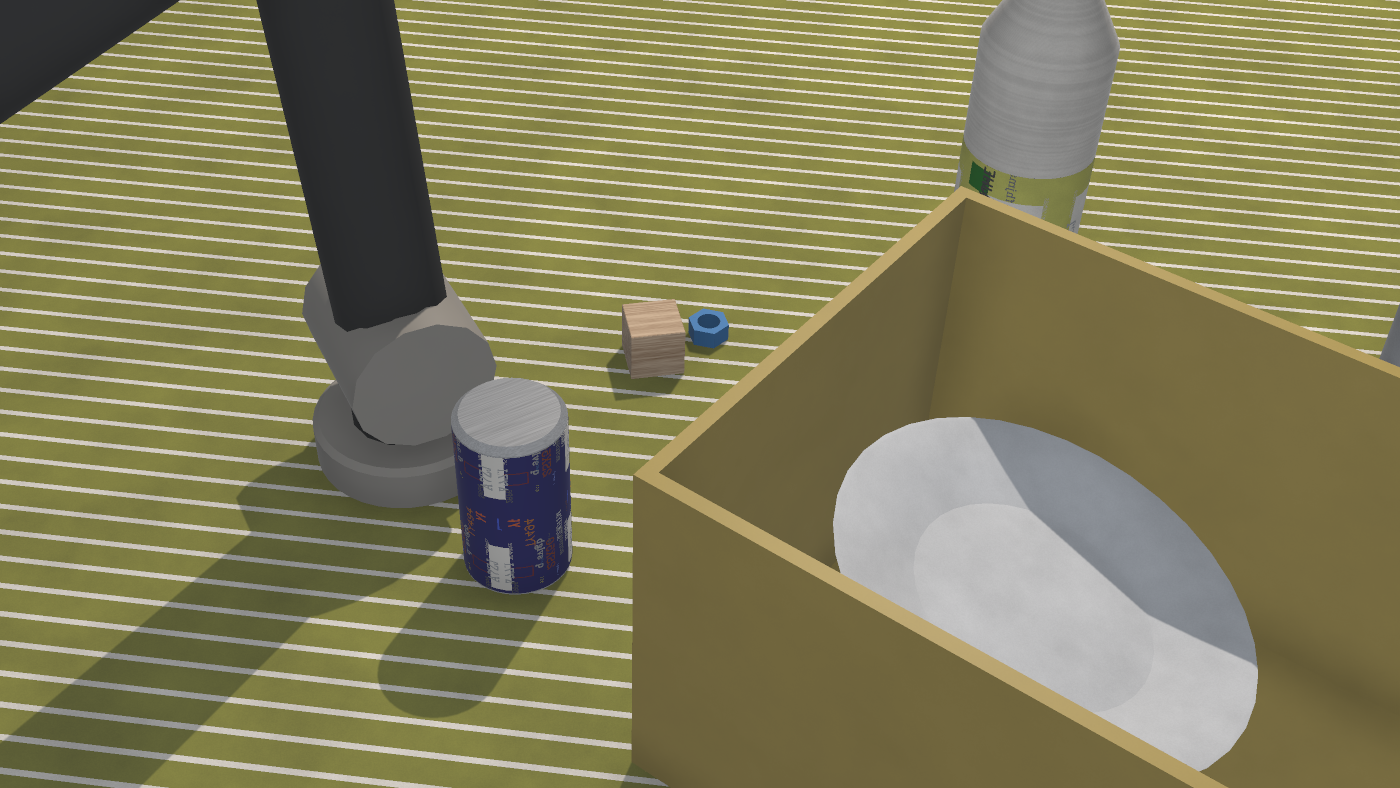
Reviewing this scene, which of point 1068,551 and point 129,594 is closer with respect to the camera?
point 1068,551

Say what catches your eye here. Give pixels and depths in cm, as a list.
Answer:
- can [513,484]: 89.8 cm
- block [653,338]: 109.4 cm

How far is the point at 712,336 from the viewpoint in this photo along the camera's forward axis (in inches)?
44.69

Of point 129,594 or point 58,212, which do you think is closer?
point 129,594

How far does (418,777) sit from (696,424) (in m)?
0.267

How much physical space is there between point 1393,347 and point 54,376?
91.1 centimetres

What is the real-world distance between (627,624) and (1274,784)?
372 mm

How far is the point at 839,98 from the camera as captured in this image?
1.402 metres

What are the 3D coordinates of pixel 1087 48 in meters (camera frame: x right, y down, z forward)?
(0.239, -0.213, 0.987)

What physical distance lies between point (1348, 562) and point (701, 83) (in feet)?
2.424

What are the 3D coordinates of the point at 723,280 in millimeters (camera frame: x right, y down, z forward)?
(18, -85, 1202)

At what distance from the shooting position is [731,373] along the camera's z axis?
112.3 centimetres

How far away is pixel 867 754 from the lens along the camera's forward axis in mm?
735

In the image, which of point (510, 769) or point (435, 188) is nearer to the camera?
point (510, 769)

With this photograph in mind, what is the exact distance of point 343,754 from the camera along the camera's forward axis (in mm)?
875

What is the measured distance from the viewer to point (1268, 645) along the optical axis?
945 millimetres

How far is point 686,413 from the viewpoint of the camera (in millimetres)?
1090

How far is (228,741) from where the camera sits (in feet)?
2.883
